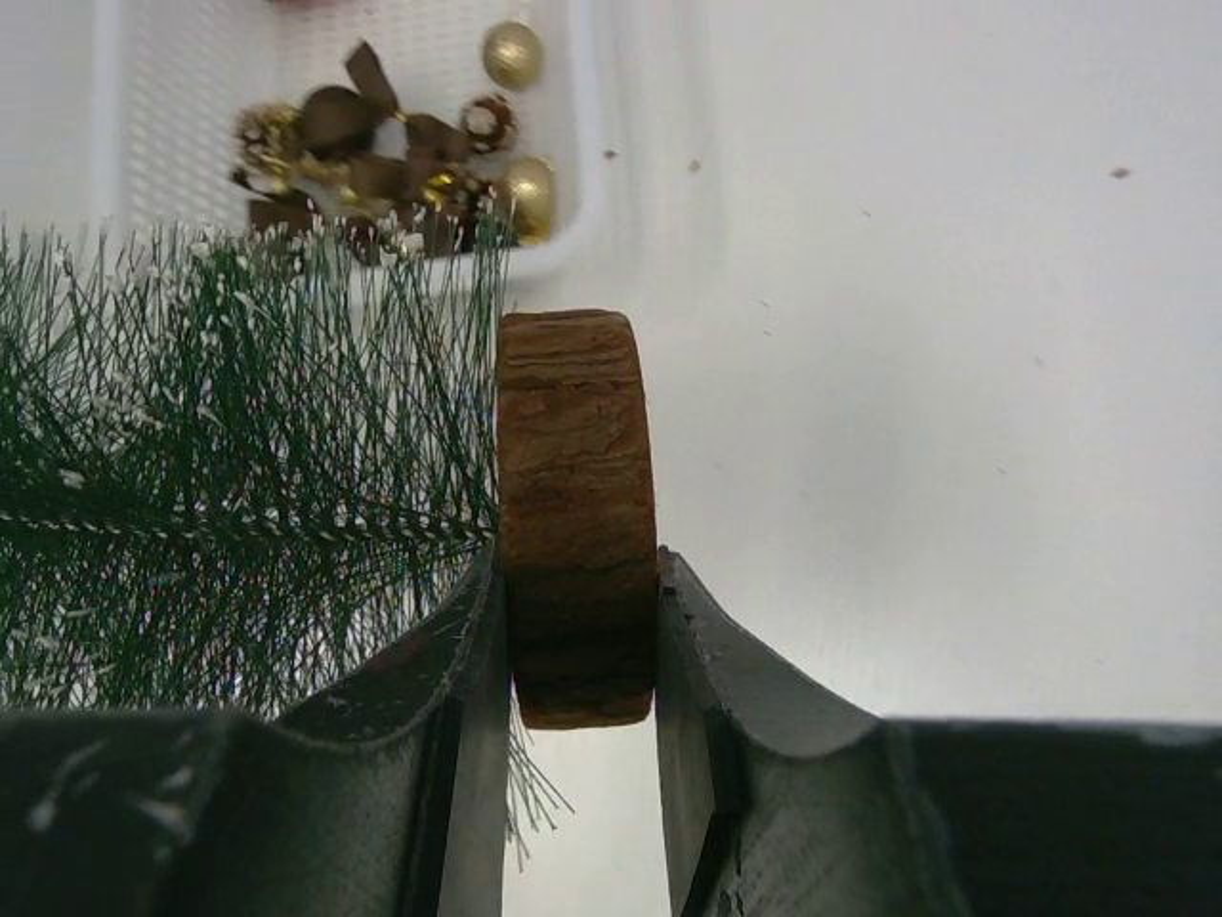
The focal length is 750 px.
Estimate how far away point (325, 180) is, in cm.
45.7
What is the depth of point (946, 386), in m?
0.440
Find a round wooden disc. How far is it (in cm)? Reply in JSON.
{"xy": [579, 533], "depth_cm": 12.2}
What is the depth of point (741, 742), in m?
0.061
